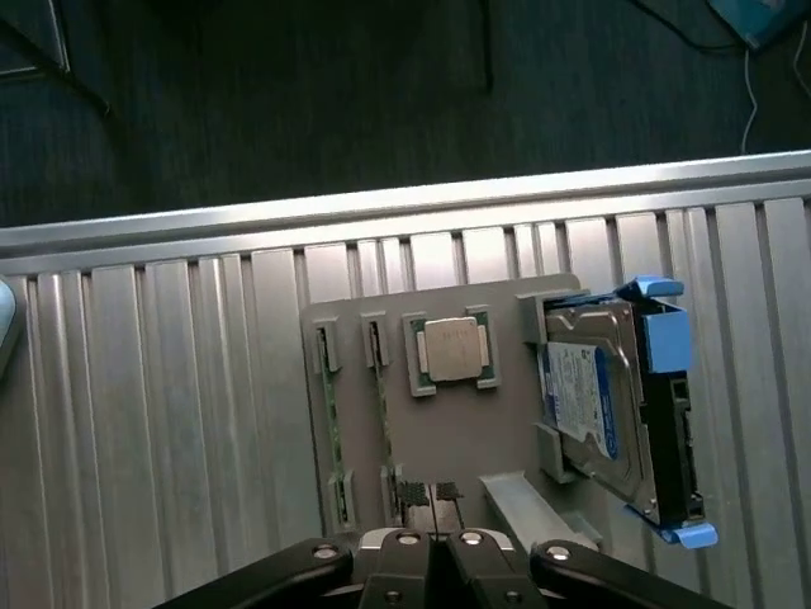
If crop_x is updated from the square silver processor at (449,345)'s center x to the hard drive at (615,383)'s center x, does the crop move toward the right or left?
Right
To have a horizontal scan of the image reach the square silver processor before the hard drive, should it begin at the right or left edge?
Left
